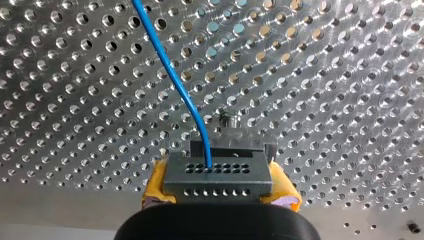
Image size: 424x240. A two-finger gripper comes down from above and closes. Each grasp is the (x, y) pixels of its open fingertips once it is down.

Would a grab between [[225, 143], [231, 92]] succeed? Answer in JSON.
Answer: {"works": true}

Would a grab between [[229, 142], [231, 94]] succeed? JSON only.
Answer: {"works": true}

